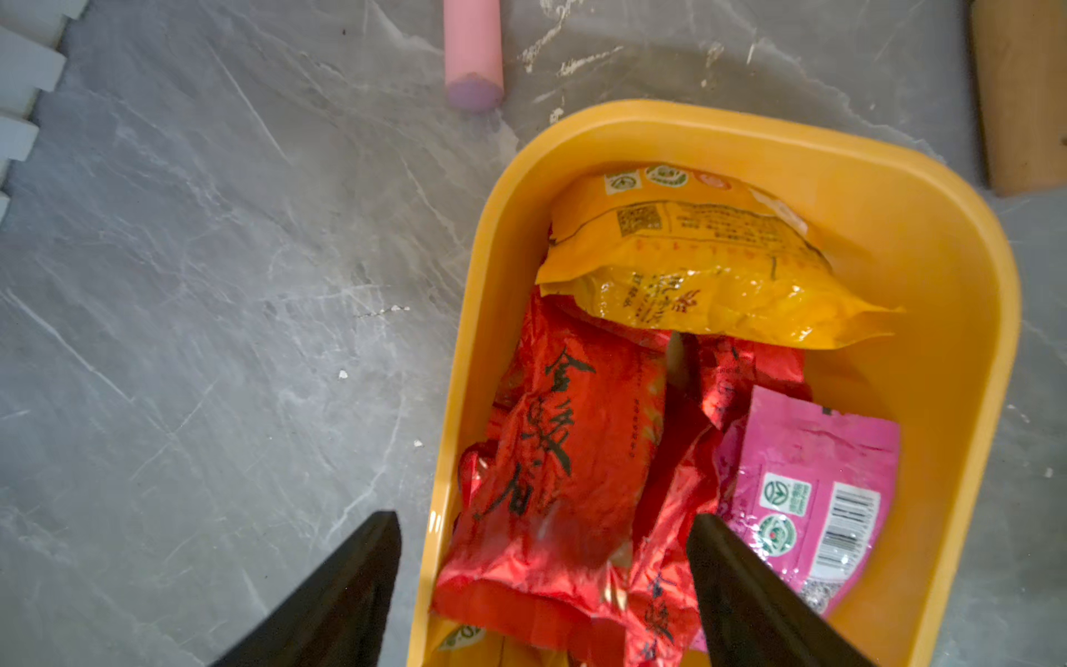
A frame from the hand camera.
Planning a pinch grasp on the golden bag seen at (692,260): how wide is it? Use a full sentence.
Side to side, the width of the golden bag seen at (692,260) is about 5.0 cm.
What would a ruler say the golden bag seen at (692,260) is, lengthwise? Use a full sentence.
Tip to tip, the golden bag seen at (692,260) measures about 9.2 cm.
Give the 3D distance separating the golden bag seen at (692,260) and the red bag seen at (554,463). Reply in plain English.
Straight-line distance, the golden bag seen at (692,260) to the red bag seen at (554,463): 6.8 cm.
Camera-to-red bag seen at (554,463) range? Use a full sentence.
The distance from the camera to the red bag seen at (554,463) is 10.3 cm.
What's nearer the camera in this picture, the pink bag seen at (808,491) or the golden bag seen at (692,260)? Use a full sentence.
In the comparison between the pink bag seen at (808,491) and the golden bag seen at (692,260), the closer to the camera is the golden bag.
